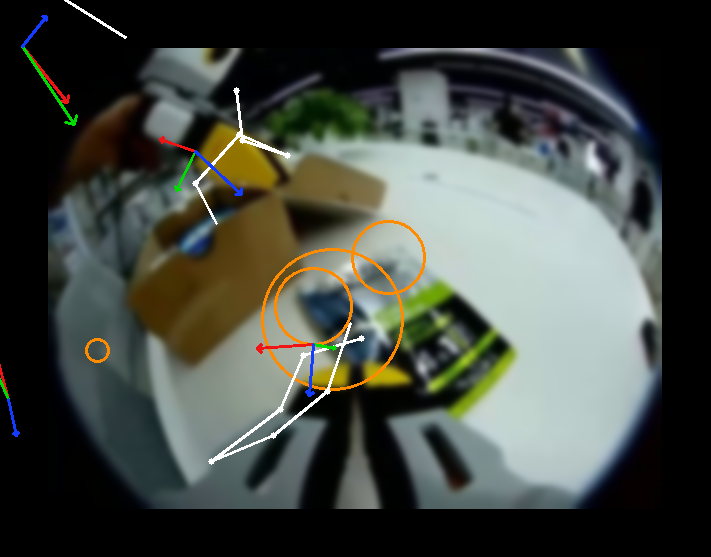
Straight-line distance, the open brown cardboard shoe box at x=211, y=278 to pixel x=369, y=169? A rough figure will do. 48 cm
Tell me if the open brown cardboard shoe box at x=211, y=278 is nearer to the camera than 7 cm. No
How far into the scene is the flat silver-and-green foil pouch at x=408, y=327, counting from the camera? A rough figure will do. 14 cm
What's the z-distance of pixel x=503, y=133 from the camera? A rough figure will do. 145 cm
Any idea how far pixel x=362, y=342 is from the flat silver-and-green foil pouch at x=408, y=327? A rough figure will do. 4 cm
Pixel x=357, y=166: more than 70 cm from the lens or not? No
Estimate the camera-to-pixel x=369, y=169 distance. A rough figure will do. 49 cm
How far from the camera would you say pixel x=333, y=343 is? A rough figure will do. 14 cm
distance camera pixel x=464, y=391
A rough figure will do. 10 cm
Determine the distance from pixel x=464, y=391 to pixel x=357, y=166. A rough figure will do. 58 cm
